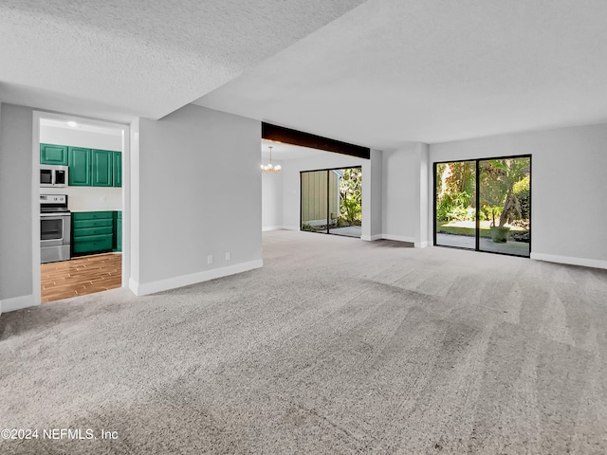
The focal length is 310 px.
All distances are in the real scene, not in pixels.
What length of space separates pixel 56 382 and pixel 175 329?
3.10 ft

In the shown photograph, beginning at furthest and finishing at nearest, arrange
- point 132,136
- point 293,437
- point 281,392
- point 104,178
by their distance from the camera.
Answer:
1. point 104,178
2. point 132,136
3. point 281,392
4. point 293,437

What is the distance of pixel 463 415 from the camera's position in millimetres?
1724

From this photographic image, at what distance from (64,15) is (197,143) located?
2635mm

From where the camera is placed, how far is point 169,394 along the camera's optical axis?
1.90 meters

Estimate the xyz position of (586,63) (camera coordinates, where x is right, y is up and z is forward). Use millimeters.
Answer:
(2688, 1562, 2908)

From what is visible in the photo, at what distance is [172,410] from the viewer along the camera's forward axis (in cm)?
176

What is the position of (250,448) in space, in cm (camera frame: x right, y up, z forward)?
(-26, -108, 149)

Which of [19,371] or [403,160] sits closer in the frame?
[19,371]

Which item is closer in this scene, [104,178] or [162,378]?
[162,378]

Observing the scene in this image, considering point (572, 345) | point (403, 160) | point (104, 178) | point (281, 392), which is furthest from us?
point (403, 160)

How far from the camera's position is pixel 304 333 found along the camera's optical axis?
9.07 ft

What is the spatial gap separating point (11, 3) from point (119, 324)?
252cm

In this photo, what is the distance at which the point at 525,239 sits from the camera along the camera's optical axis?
6.48 m

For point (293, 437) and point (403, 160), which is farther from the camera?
point (403, 160)

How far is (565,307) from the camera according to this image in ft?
11.1

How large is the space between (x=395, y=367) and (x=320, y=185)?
880cm

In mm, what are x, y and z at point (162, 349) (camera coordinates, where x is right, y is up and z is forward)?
(-1141, -987, 2480)

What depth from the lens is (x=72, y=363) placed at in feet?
7.40

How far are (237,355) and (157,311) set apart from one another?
4.58 ft

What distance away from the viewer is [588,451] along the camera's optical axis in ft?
4.83

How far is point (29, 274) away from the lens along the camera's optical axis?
3428 mm

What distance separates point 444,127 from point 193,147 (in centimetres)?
434
